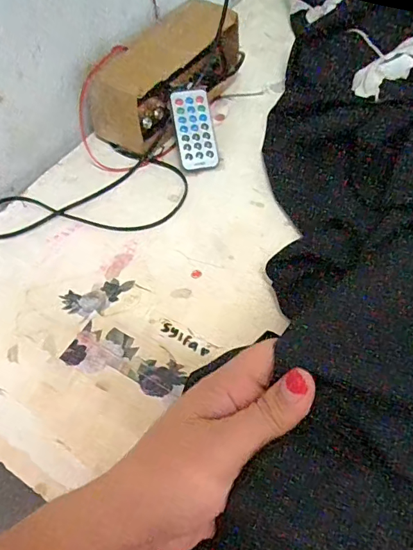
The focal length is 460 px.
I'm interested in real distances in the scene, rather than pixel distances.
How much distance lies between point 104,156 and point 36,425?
0.28 metres

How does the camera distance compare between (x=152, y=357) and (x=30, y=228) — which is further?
(x=30, y=228)

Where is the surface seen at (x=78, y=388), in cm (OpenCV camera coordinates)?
(-9.9, 8.8, 35.2)

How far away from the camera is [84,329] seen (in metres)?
0.38

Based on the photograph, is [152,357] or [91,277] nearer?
[152,357]

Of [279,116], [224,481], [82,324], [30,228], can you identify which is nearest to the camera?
[224,481]

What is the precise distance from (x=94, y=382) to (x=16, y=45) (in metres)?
0.31

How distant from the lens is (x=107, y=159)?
0.49m

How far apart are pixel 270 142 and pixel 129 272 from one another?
20.9cm

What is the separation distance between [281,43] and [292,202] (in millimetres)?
279

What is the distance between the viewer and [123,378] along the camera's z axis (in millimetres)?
355

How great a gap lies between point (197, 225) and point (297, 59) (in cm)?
25.4

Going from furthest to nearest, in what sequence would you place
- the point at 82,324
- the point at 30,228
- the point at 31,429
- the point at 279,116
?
the point at 279,116
the point at 30,228
the point at 82,324
the point at 31,429

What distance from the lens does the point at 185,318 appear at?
38.3cm

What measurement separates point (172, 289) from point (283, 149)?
0.20 m

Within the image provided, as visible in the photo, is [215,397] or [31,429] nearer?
[215,397]

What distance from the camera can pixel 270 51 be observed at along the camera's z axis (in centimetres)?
58.4

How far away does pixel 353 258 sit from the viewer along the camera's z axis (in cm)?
36.2

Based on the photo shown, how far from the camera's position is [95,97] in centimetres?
46.5

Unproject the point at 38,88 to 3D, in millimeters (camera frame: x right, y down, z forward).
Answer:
(-165, -183, 448)

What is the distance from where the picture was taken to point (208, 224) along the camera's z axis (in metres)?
0.44

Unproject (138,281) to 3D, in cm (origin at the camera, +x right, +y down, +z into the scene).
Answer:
(-6.0, 0.6, 40.3)

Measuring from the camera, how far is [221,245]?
42.0 centimetres
